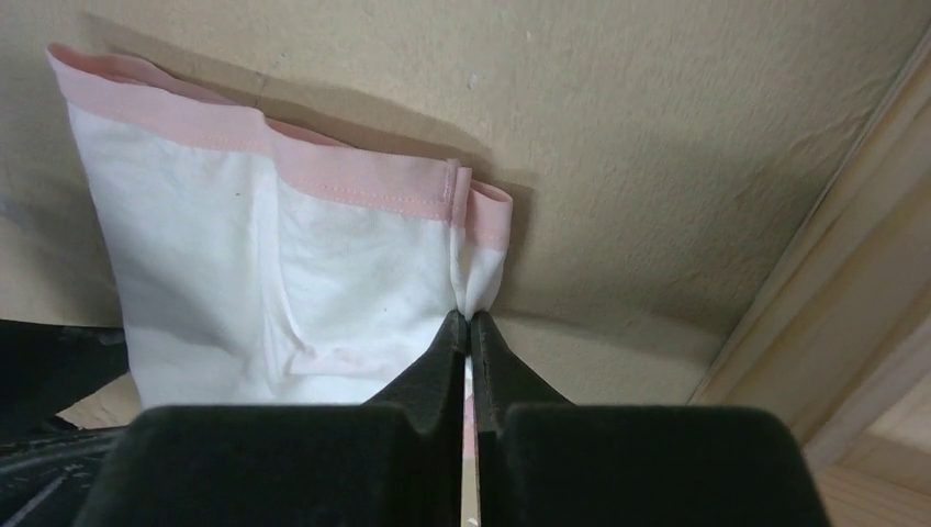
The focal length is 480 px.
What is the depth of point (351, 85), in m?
0.13
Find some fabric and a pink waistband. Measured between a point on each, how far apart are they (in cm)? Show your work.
Fabric: at (302, 247), depth ≈ 15.0 cm
Pink waistband: at (114, 85), depth ≈ 14.2 cm
Offset in the image plane ≈ 7.3 cm
Depth offset = 15.0 − 14.2 = 0.8 cm
Distance = √(offset in the image plane² + depth offset²) = √(7.3² + 0.8²) = 7.3 cm
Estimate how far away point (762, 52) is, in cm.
9.7
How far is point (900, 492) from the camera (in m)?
0.14
